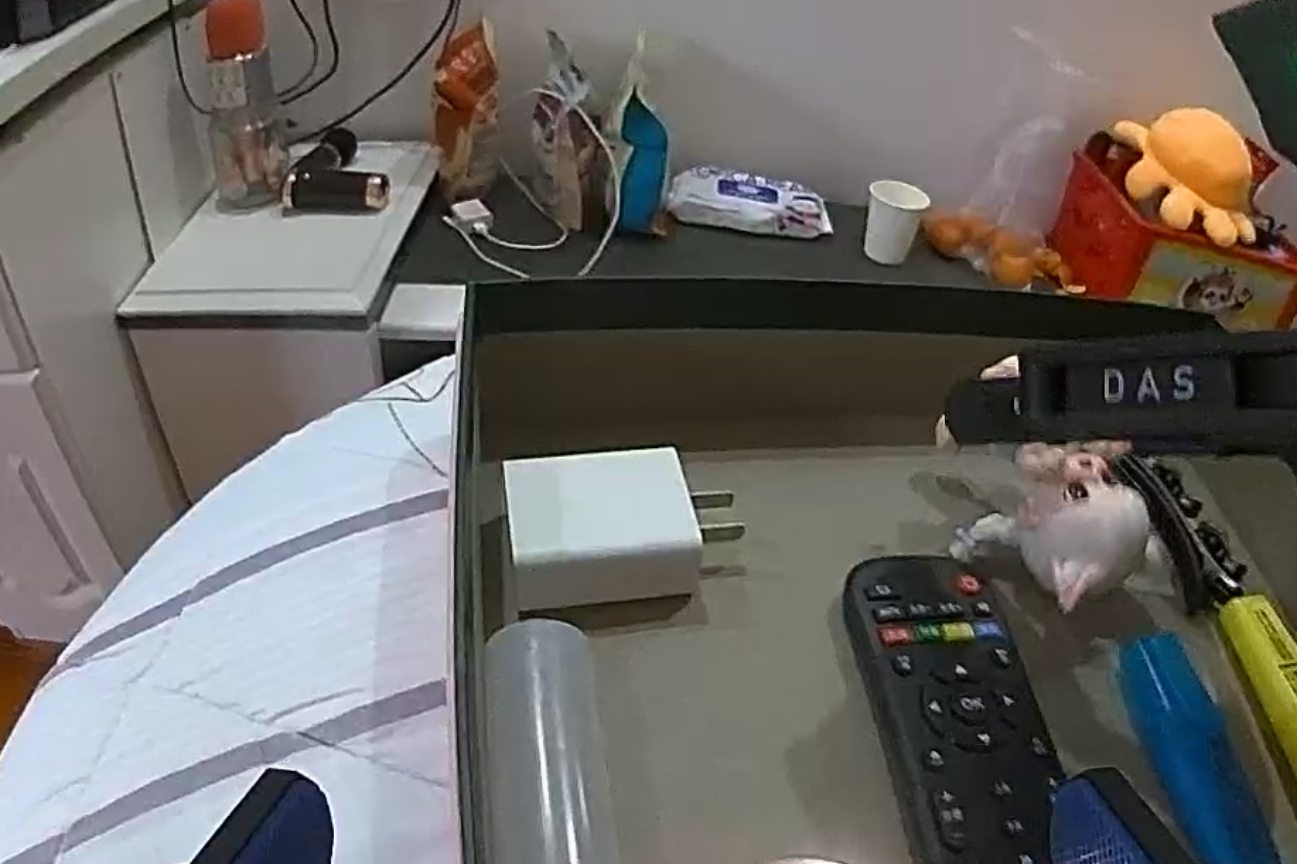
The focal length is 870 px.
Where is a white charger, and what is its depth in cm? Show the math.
Location: (597, 525)
Edge pixels: (509, 536), (698, 519)
Apparent size = √((698 − 509)² + (536 − 519)²) = 190 px
Real size ≈ 4.9 cm
Distance = focal length × real size / apparent size = 870 × 4.9 / 190 = 22.4 cm
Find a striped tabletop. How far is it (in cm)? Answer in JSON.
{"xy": [207, 668], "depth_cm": 20.6}
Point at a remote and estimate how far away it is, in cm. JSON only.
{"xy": [968, 798], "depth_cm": 18.8}
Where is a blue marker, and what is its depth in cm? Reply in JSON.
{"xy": [1201, 765], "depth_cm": 20.0}
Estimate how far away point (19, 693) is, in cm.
89.4
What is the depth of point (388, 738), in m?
0.20
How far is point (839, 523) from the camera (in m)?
0.26
